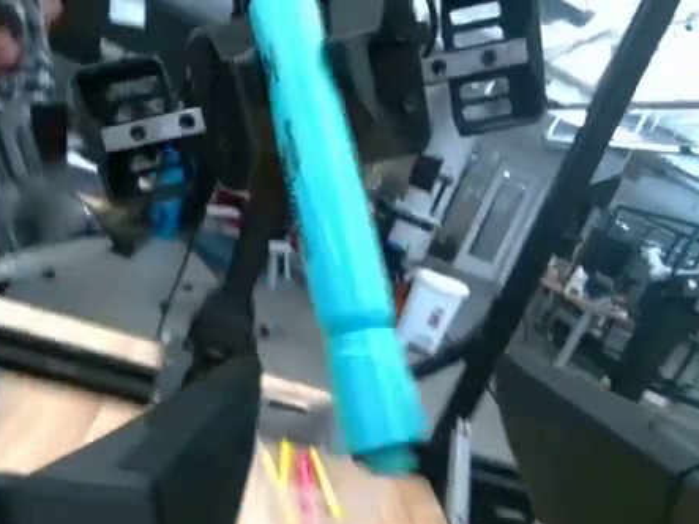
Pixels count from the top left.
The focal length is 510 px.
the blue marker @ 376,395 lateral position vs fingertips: left 3 millimetres
